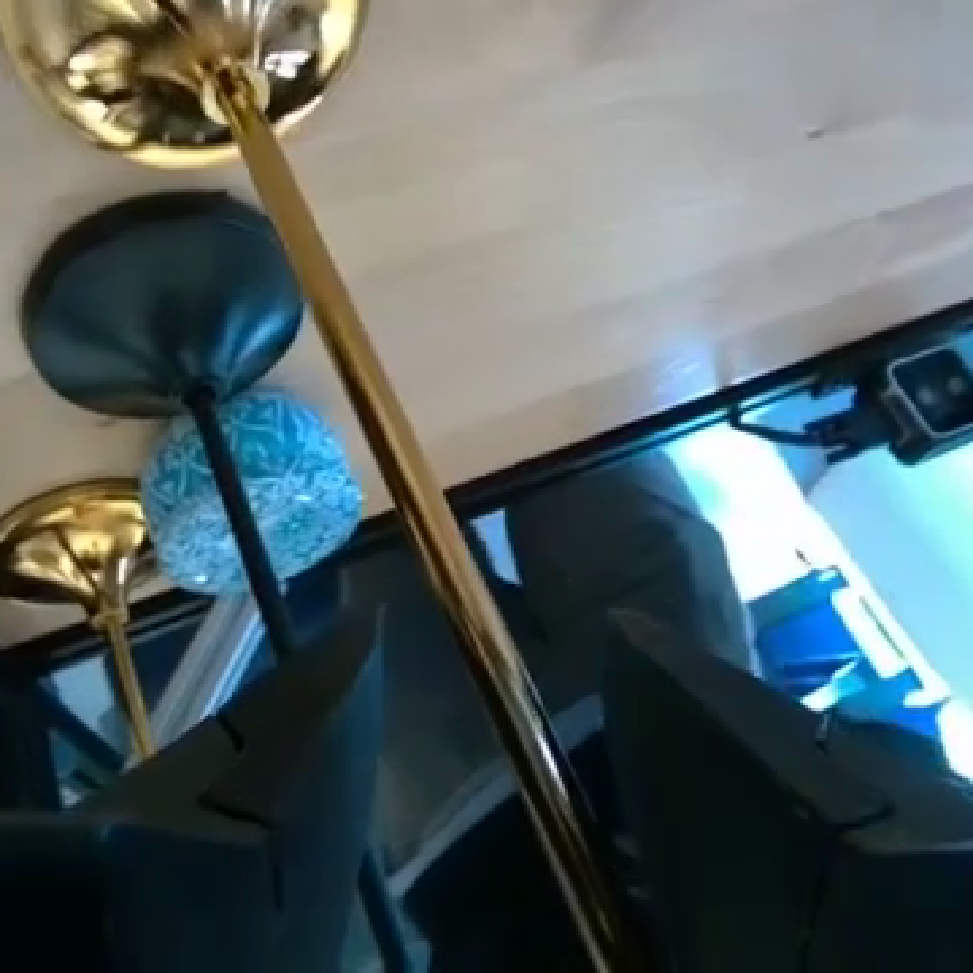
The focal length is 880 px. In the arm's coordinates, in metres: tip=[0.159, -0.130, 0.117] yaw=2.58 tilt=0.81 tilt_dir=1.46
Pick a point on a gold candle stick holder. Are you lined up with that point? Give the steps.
Gold candle stick holder: pixel (66, 544)
Where the gripper would land if lowered vertically: (193, 94)
Gap right in the image: about -0.072 m
Gap up in the image: about -0.136 m
Image right, in the arm's axes = (cos(yaw), sin(yaw)) = (cos(2.58), sin(2.58)) = (-0.846, 0.533)
Image up, in the arm's axes = (-sin(yaw), cos(yaw)) = (-0.533, -0.846)
Move = gap right * image right + gap up * image up = -0.072 * (-0.846, 0.533) + (-0.136) * (-0.533, -0.846) = (0.133, 0.077) m
New position = tip + move = (0.159, -0.130) + (0.133, 0.077) = (0.292, -0.053) m
Distance to move = sqrt(0.133^2 + 0.077^2) = 0.154 m
Lined up (within 0.02 m)? 0.154 >= 0.02, so no
